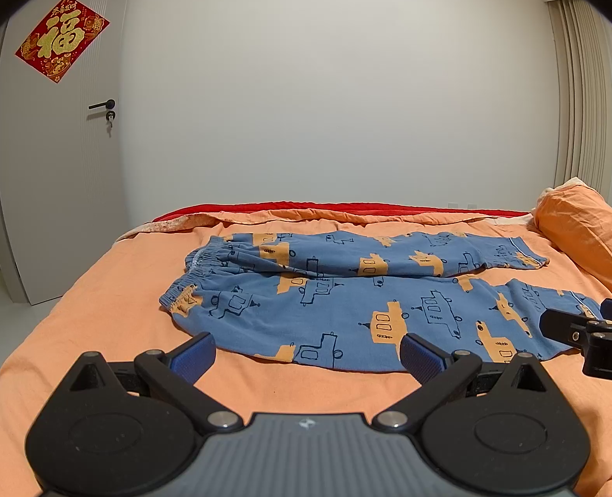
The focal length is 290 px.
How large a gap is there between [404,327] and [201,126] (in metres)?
1.418

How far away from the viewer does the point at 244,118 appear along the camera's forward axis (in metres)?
1.350

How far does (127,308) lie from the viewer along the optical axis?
0.302 meters

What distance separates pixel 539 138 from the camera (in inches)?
63.62

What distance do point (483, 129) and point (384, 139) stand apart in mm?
765

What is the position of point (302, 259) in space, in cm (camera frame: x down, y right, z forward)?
(1.3, -0.4, 35.1)

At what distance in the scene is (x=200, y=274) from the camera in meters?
0.340

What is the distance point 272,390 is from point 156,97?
1566mm

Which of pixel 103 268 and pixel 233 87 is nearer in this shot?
pixel 103 268

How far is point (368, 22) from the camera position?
1.220 m

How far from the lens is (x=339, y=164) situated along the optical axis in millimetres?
1506

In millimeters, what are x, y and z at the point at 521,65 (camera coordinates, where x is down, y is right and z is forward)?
(-1391, 1568, 1358)

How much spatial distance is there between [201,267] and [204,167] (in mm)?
1212

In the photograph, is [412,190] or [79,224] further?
[412,190]

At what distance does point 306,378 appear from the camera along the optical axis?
0.742ft

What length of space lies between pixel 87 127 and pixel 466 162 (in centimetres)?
222.2

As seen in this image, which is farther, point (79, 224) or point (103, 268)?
point (79, 224)

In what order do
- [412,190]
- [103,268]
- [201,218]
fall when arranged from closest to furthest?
1. [103,268]
2. [201,218]
3. [412,190]

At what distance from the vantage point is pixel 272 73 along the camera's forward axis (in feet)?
4.208

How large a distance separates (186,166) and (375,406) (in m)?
1.479

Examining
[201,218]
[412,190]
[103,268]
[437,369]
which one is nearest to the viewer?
[437,369]

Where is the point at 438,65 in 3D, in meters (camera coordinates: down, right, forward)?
(-1.106, 0.781, 1.350)

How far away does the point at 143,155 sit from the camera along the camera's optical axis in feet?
4.339
